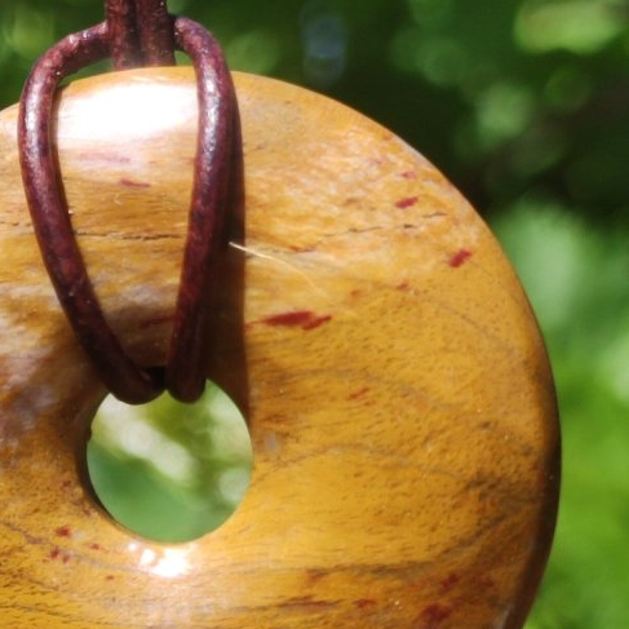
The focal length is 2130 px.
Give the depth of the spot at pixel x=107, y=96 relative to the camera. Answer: The spot at pixel x=107, y=96 sits about 0.112 m away.
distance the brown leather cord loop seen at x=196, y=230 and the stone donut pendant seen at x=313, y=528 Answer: Somewhere around 0.016 m.
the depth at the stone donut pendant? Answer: The camera is 0.109 m from the stone donut pendant.
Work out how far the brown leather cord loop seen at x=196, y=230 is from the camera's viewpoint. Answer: The brown leather cord loop seen at x=196, y=230 sits about 0.108 m away.
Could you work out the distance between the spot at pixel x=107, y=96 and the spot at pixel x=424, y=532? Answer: Somewhere around 0.028 m.
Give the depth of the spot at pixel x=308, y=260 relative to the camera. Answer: Its depth is about 0.109 m.
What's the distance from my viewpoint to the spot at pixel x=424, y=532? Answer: Somewhere near 0.108 m.
